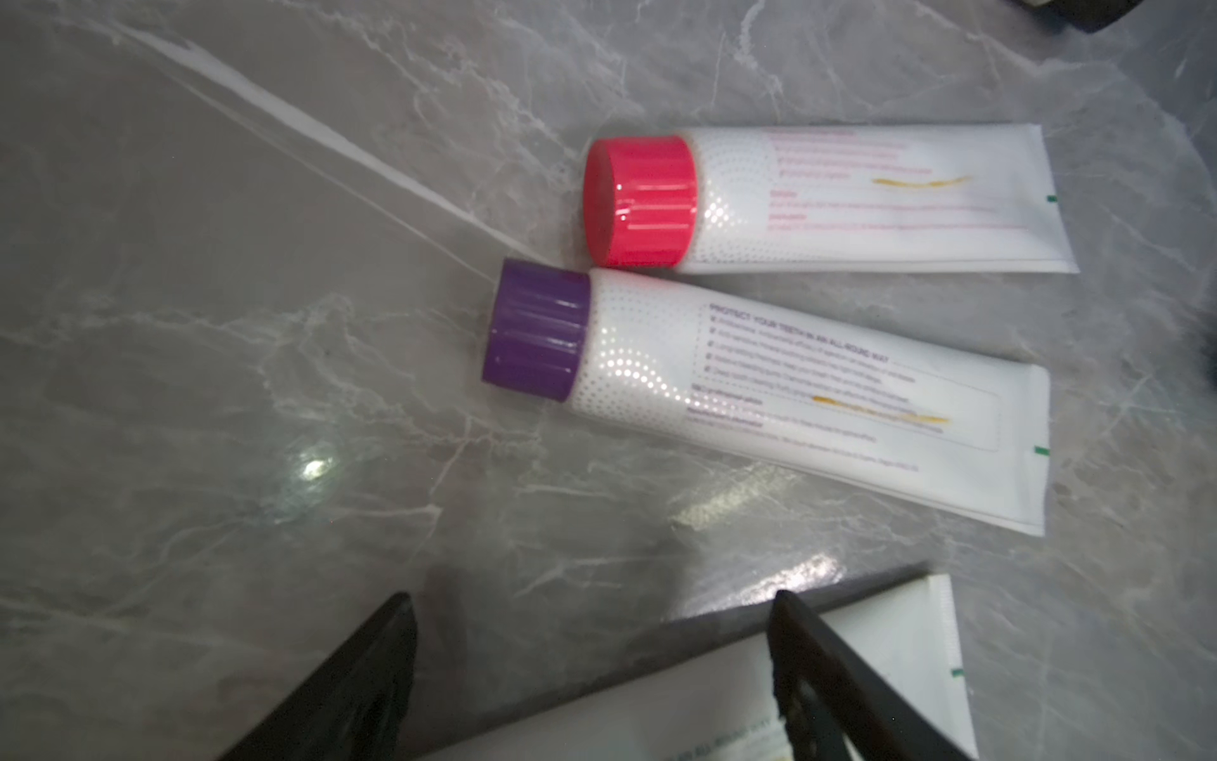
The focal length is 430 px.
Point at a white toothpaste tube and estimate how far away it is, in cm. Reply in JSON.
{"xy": [919, 421], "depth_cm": 10.9}
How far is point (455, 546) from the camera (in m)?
0.10
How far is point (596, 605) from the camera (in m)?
0.11
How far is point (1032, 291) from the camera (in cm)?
14.2
